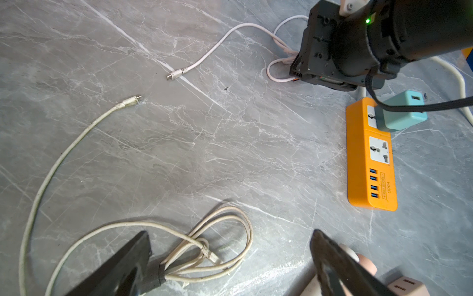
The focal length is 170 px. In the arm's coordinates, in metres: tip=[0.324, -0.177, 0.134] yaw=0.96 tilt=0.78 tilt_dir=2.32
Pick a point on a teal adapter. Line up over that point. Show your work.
Teal adapter: at (391, 121)
Where the gripper would land: (212, 217)
Error right in the image ≈ 0.246 m
Error up in the image ≈ 0.117 m
Image right, in the arm's axes = (cos(yaw), sin(yaw)) = (cos(0.96), sin(0.96)) = (0.574, 0.819)
Image up, in the arm's axes = (-sin(yaw), cos(yaw)) = (-0.819, 0.574)
Move = error right × image right + error up × image up = 0.246 × (0.574, 0.819) + 0.117 × (-0.819, 0.574) = (0.045, 0.269) m
New position = tip + move = (0.324, -0.177) + (0.045, 0.269) = (0.369, 0.092) m
Length of the move = √(0.045² + 0.269²) = 0.273 m
Lined up already (within 0.02 m)? 0.273 ≥ 0.02, so no
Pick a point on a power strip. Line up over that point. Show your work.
Power strip: at (372, 184)
Where the gripper would land: (212, 217)
Error right in the image ≈ 0.218 m
Error up in the image ≈ 0.038 m
Image right, in the arm's axes = (cos(yaw), sin(yaw)) = (cos(0.96), sin(0.96)) = (0.574, 0.819)
Image up, in the arm's axes = (-sin(yaw), cos(yaw)) = (-0.819, 0.574)
Move = error right × image right + error up × image up = 0.218 × (0.574, 0.819) + 0.038 × (-0.819, 0.574) = (0.094, 0.200) m
New position = tip + move = (0.324, -0.177) + (0.094, 0.200) = (0.418, 0.023) m
Length of the move = √(0.094² + 0.200²) = 0.221 m
Lined up already (within 0.02 m)? 0.221 ≥ 0.02, so no
